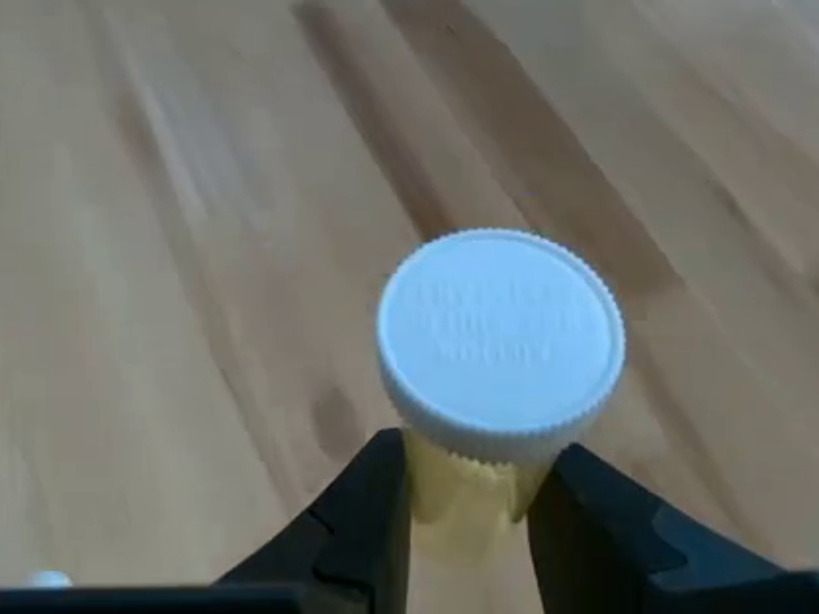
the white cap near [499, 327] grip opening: 1 inch
